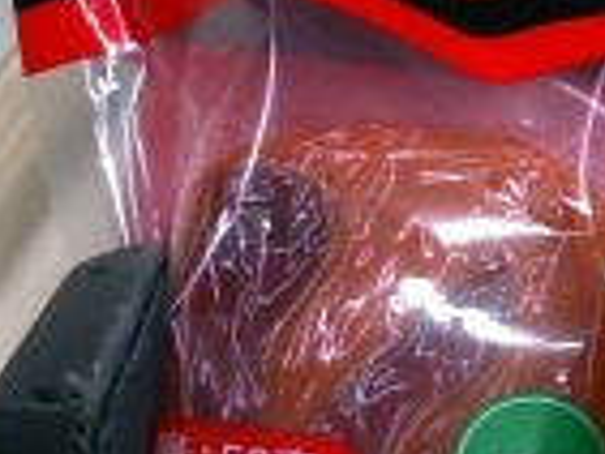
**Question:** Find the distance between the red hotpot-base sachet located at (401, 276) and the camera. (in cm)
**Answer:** The red hotpot-base sachet located at (401, 276) sits about 9.3 cm away.

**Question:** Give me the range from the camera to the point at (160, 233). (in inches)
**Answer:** That's 3.9 in.

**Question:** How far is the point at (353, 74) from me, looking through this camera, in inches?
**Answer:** The camera is 3.9 in from the point at (353, 74).

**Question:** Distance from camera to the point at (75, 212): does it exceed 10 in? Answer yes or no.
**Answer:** no

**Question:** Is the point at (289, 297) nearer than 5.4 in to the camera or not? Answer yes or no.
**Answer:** yes

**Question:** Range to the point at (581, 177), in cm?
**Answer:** Its depth is about 9.9 cm.

